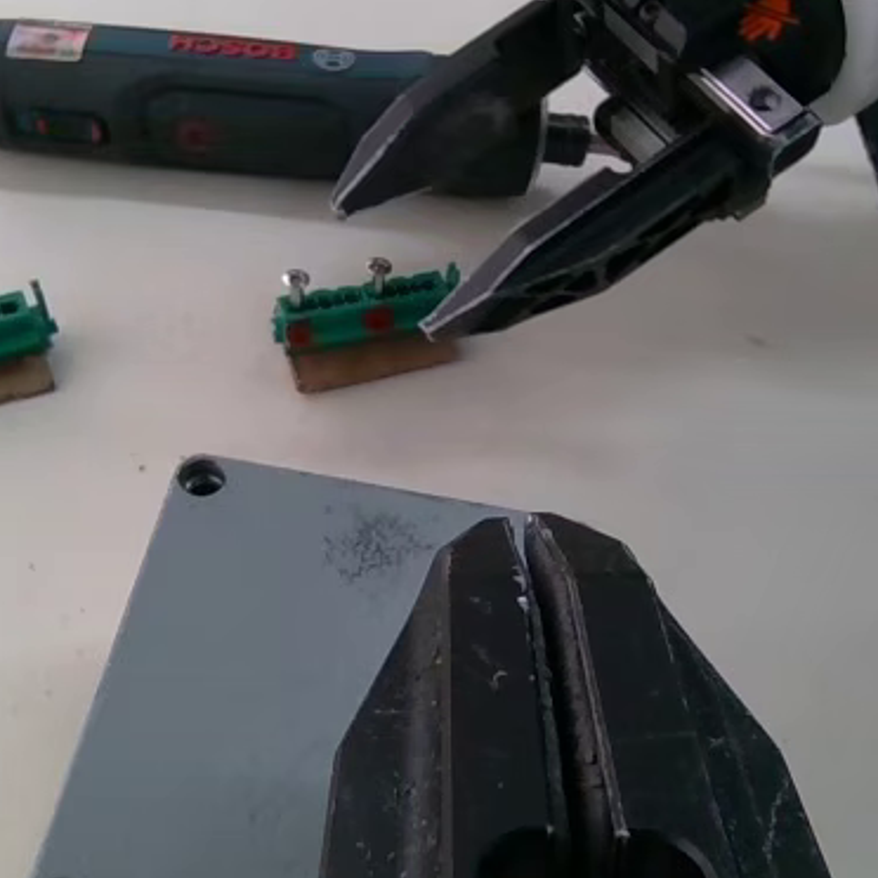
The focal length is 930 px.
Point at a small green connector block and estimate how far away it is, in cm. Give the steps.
Position in the image: (350, 315)
Endpoints: (363, 285), (373, 341)
Apparent span = √((373 − 363)² + (341 − 285)²) = 57 px
True span ≈ 1.4 cm
Distance = focal length × true span ÷ apparent span = 930 × 1.4 ÷ 57 = 22.8 cm
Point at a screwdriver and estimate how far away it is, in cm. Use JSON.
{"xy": [173, 97], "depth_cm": 24.9}
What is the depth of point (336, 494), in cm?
15.4
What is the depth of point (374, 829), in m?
0.061
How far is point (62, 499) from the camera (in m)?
0.210
